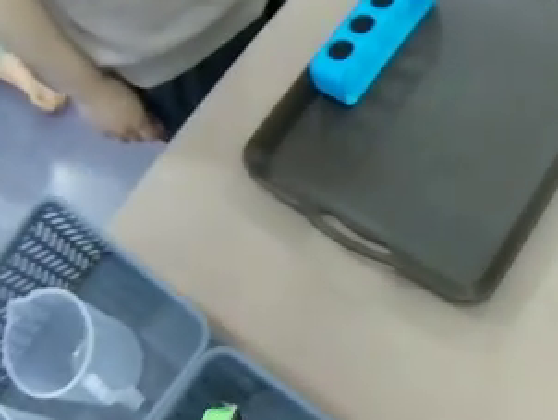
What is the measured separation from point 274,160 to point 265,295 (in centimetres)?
14.2

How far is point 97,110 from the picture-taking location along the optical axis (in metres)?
0.89

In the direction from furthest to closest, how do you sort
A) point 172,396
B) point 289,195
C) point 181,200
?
point 181,200, point 289,195, point 172,396

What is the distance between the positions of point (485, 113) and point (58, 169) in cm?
156.7

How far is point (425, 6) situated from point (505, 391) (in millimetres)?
418

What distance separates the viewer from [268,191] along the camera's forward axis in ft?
2.23

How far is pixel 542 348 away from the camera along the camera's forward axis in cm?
56.5

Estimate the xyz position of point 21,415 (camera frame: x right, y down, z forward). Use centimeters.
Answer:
(-24.0, 18.3, 56.6)

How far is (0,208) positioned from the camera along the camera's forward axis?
77.43 inches

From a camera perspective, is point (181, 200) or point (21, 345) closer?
point (21, 345)

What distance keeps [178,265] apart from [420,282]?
249 millimetres

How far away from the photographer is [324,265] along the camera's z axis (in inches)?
25.44

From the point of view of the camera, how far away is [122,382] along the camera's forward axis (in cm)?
59.5

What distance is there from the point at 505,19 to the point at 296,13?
0.24 metres

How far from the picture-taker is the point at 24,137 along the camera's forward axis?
2.04 m

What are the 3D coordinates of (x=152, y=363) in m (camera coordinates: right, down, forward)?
(-0.127, 0.149, 0.644)

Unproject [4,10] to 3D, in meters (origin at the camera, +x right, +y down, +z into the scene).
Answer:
(-0.323, -0.229, 0.716)

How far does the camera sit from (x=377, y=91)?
698 mm

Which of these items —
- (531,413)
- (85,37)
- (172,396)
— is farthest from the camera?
(85,37)

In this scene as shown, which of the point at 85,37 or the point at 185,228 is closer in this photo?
the point at 185,228

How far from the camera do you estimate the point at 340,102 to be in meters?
0.70

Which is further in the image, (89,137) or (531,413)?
(89,137)

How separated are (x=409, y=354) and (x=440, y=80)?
288 mm
